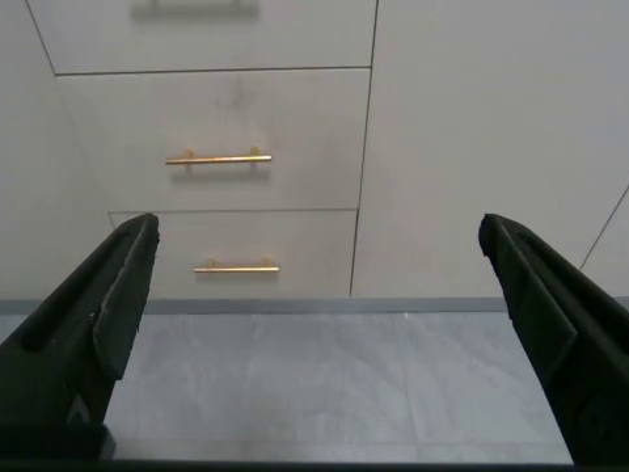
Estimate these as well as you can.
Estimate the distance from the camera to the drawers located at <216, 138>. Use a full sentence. Relative to the camera, the drawers located at <216, 138> sit at a depth of 63 cm.
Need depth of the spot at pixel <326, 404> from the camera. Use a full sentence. The spot at pixel <326, 404> lies at roughly 80 cm from the camera.
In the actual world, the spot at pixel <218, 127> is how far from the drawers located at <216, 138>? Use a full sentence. Taking depth into account, the spot at pixel <218, 127> and the drawers located at <216, 138> are 2 cm apart.
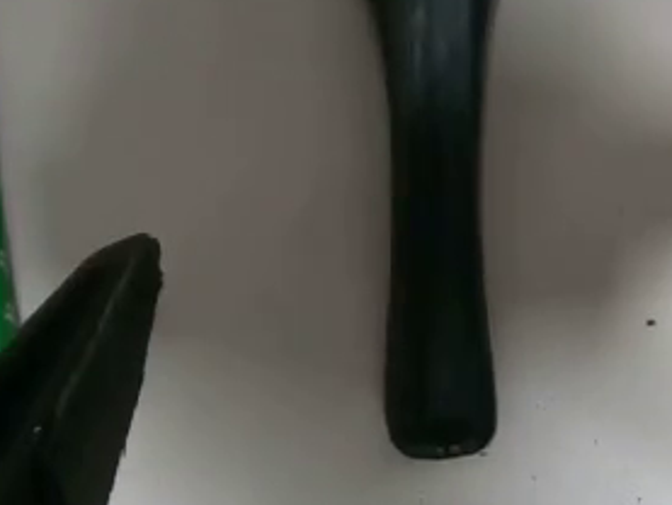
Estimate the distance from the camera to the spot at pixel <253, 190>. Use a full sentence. Relative to the camera, the spot at pixel <253, 190> sits at a depth of 16 cm.
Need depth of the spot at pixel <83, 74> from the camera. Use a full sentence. The spot at pixel <83, 74> lies at roughly 16 cm from the camera.
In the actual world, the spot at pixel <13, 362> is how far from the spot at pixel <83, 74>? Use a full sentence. Taking depth into account, the spot at pixel <13, 362> and the spot at pixel <83, 74> are 8 cm apart.
